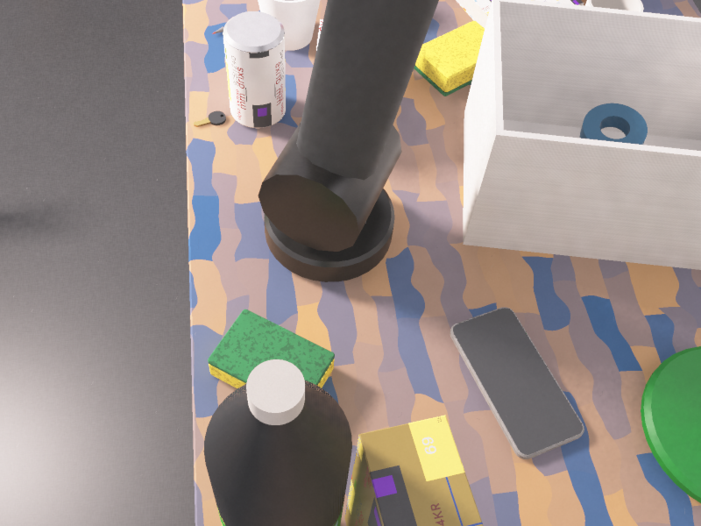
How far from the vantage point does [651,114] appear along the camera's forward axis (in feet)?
3.03

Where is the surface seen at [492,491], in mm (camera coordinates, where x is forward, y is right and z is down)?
(694, 126, 203)

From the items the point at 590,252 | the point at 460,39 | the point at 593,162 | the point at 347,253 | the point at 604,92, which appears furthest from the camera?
the point at 460,39

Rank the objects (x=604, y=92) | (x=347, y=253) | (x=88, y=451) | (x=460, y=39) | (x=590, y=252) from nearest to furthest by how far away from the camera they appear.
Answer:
(x=347, y=253) → (x=590, y=252) → (x=604, y=92) → (x=460, y=39) → (x=88, y=451)

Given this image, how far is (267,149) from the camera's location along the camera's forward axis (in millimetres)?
907

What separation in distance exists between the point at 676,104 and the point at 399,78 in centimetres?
45.5

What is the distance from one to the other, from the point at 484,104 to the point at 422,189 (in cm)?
12.9

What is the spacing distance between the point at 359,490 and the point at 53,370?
119.4cm

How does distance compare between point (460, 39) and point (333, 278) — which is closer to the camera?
point (333, 278)

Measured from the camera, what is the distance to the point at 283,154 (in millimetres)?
737

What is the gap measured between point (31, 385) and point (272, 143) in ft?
3.06

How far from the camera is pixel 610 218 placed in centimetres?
78.8

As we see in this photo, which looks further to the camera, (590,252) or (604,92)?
(604,92)

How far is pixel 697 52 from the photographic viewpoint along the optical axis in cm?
84.6

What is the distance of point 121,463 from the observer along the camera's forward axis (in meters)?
1.48

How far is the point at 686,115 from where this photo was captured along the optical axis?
921mm

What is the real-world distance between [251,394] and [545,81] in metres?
0.63

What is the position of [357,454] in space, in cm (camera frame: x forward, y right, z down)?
(54.1, 0.5, 13.3)

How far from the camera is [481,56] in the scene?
33.78 inches

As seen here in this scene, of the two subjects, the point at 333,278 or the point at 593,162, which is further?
the point at 333,278

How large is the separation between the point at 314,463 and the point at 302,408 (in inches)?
1.61

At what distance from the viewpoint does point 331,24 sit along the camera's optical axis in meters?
0.58

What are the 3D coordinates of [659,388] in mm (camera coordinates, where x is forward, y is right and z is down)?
(741, 293, 119)
